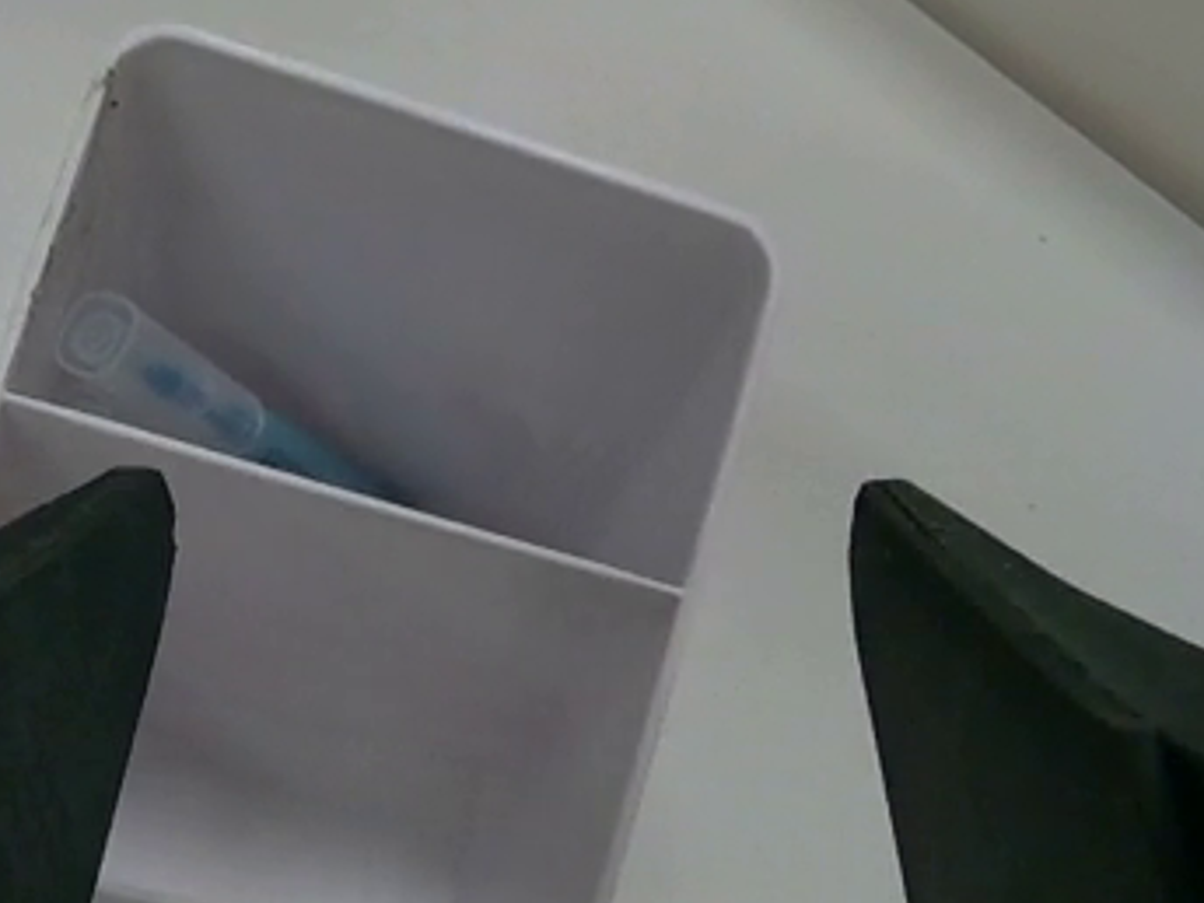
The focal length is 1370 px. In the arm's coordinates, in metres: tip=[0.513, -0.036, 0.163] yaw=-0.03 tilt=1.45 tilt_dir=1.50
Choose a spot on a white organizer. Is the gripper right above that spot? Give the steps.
White organizer: pixel (393, 747)
Spot straight below the gripper: (299, 797)
Error right in the image ≈ 0.016 m
Error up in the image ≈ 0.008 m
Image right, in the arm's axes = (cos(yaw), sin(yaw)) = (cos(-0.03), sin(-0.03)) = (1.000, -0.030)
Image up, in the arm's axes = (-sin(yaw), cos(yaw)) = (0.030, 1.000)
Move = error right * image right + error up * image up = 0.016 * (1.000, -0.030) + 0.008 * (0.030, 1.000) = (0.016, 0.008) m
Target = tip + move = (0.513, -0.036) + (0.016, 0.008) = (0.529, -0.028) m
Length of the move = sqrt(0.016^2 + 0.008^2) = 0.018 m
Lined up (within 0.02 m)? 0.018 < 0.02, so yes
